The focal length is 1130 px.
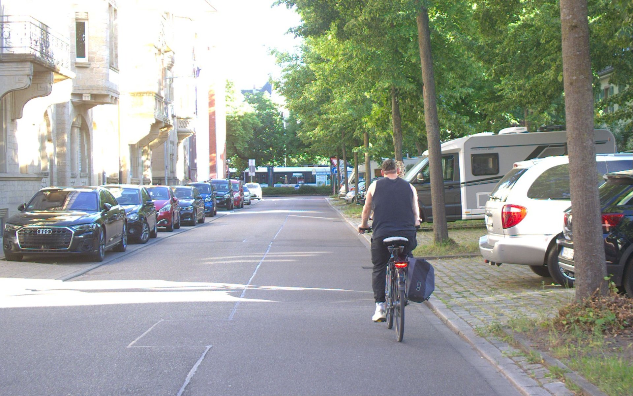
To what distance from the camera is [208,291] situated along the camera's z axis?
1509 cm

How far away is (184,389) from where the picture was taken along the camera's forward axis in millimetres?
8046

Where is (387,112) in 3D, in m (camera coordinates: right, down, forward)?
(2.40, -2.66, 37.15)

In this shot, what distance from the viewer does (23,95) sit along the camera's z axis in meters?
29.5

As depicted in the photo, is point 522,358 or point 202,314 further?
point 202,314

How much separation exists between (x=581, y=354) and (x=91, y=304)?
23.6ft

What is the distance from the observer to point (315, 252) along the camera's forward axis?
2354cm

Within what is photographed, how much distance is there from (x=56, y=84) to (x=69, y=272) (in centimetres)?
1122

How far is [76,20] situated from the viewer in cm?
3630

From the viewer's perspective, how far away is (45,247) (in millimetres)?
21812

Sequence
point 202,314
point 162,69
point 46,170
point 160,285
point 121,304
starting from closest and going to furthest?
point 202,314 → point 121,304 → point 160,285 → point 46,170 → point 162,69

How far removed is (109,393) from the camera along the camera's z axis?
7868 millimetres

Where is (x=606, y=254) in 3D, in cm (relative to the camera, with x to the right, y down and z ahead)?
(258, 53, 997)

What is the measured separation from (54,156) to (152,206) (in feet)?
25.0

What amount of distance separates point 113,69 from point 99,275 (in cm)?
1907

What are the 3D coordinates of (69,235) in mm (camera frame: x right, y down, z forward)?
(-4616, 776, 21296)

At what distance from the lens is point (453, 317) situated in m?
12.6

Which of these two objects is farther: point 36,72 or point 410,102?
point 410,102

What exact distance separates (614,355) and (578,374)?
85cm

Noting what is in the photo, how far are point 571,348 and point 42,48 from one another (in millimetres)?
25320

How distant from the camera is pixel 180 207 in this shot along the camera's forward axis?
117 ft

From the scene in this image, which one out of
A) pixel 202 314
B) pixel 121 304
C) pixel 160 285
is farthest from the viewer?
pixel 160 285

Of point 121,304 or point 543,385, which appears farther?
point 121,304
